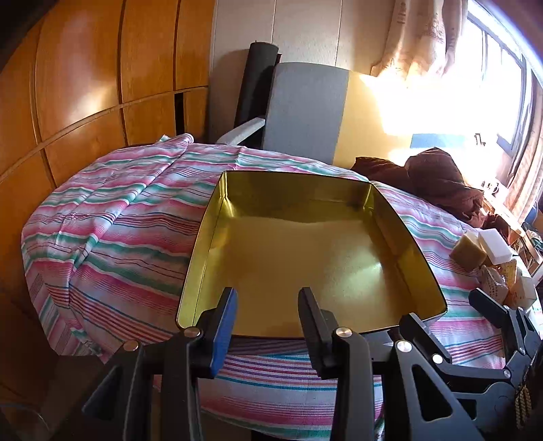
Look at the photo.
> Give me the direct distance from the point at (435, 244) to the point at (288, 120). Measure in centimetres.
About 88.1 cm.
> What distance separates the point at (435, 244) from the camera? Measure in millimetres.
It's about 315 mm away.
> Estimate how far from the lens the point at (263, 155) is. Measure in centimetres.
The point at (263, 155) sits about 51.5 cm away.
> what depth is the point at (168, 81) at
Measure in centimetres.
Roughly 75.4 cm.
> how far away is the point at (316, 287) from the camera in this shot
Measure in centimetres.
Looks like 23.9 cm.
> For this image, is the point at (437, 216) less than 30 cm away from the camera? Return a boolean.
false
